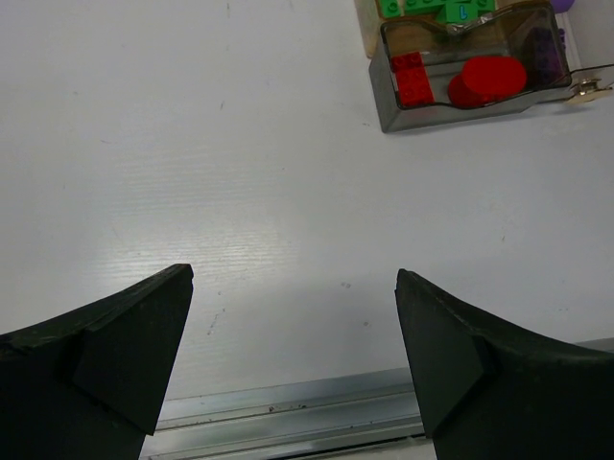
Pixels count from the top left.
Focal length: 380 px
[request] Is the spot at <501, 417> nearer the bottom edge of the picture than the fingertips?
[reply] yes
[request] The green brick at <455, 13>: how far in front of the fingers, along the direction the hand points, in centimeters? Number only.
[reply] 31.1
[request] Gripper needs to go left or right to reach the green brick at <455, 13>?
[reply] right
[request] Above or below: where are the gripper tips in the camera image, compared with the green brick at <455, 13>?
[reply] below
